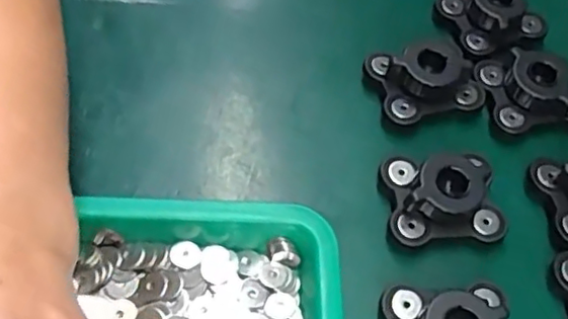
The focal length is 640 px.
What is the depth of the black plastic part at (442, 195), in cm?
31.8
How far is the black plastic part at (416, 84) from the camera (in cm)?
35.1
